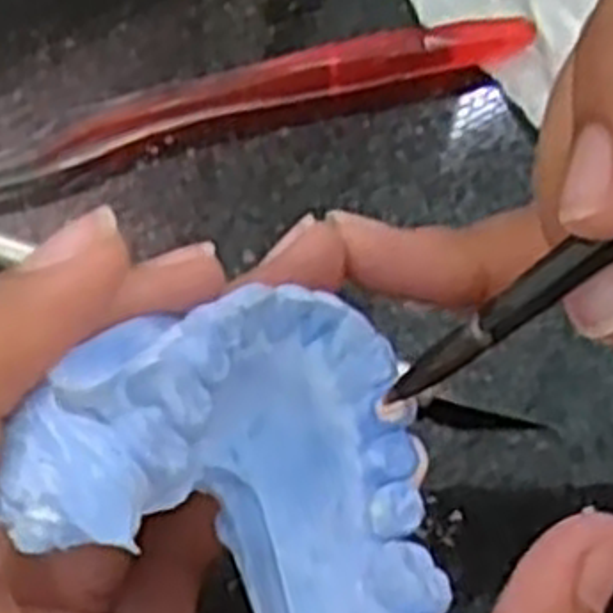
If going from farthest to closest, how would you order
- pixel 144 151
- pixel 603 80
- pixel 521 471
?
pixel 144 151 > pixel 521 471 > pixel 603 80

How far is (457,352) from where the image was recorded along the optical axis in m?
0.163

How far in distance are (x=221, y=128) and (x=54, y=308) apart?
0.184 metres

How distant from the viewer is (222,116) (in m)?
0.305

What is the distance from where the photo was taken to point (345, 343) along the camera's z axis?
6.63 inches

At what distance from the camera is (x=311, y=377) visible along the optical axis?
168 mm

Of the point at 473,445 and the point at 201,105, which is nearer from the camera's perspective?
the point at 473,445

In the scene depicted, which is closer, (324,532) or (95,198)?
(324,532)

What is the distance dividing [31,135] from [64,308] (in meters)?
0.182

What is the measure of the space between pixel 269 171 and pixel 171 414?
0.172m

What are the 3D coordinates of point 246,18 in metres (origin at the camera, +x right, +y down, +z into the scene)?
(-0.015, -0.070, 0.317)

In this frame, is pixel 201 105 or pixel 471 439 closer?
pixel 471 439

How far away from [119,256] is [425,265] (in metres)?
0.065

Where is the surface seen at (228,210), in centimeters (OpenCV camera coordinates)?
(-1.8, -2.2, 29.5)

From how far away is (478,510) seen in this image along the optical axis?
267 mm

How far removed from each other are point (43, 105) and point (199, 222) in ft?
0.161

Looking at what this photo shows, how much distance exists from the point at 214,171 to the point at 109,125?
0.027 meters

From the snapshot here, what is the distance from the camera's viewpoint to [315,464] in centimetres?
16.9

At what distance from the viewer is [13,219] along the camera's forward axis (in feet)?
0.951

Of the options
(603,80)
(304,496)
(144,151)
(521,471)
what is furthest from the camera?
(144,151)

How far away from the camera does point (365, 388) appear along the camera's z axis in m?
0.170

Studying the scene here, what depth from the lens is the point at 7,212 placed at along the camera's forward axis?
0.960 feet

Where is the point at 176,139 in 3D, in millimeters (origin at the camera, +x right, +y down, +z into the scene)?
(-31, -39, 303)
